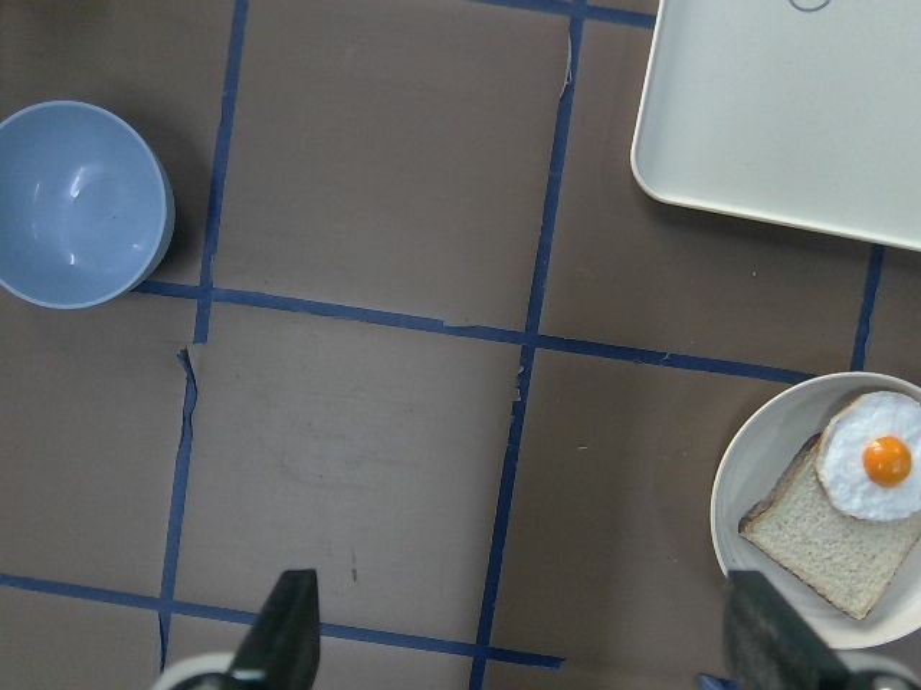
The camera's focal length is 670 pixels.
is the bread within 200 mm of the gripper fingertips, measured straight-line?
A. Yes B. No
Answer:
B
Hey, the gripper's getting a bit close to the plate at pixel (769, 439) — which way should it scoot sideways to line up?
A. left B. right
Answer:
B
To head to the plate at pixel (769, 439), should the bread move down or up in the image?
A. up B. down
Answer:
A
